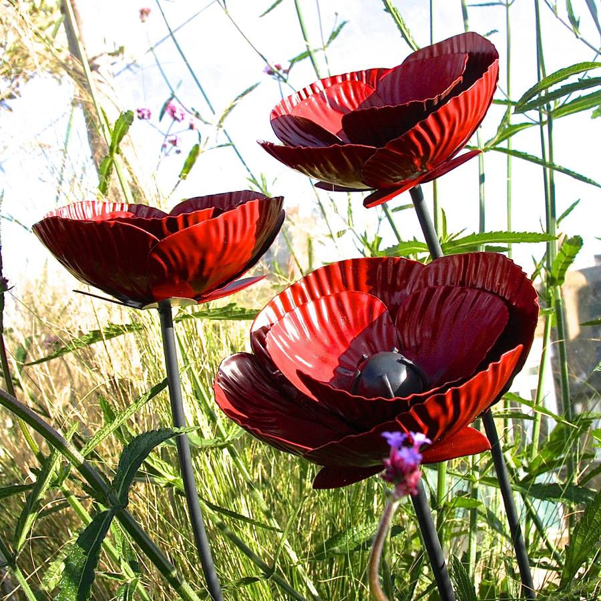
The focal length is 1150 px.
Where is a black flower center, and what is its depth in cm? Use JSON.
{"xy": [388, 376], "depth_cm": 47.3}
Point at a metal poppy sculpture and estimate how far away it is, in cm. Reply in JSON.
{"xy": [382, 359], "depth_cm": 48.1}
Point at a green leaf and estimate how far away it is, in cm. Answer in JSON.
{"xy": [90, 339], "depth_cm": 82.0}
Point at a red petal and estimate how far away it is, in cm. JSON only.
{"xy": [337, 281], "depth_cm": 53.2}
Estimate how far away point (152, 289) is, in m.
0.543
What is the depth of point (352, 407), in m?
0.451
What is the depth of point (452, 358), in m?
0.501
